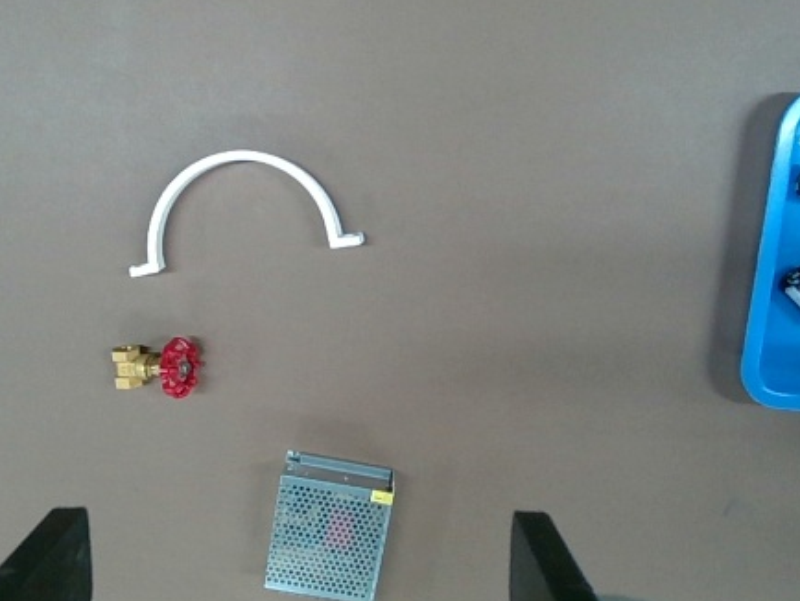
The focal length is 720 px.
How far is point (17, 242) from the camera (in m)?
0.629
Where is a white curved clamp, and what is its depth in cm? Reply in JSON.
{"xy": [341, 240], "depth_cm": 59.2}
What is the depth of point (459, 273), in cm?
61.8
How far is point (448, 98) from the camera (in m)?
0.595
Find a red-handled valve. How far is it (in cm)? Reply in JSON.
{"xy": [137, 364], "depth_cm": 62.0}
